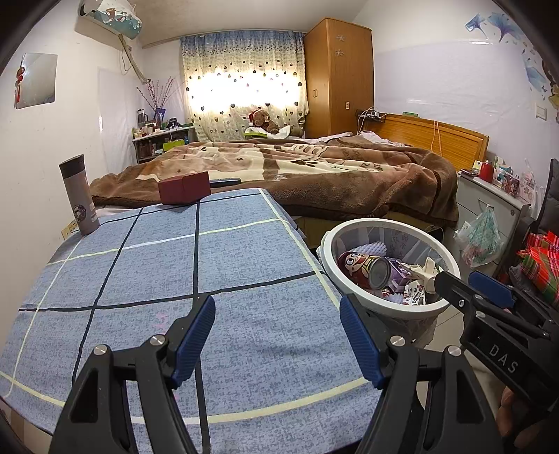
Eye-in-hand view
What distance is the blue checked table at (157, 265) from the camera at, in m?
0.297 m
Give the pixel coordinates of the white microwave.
not in this picture
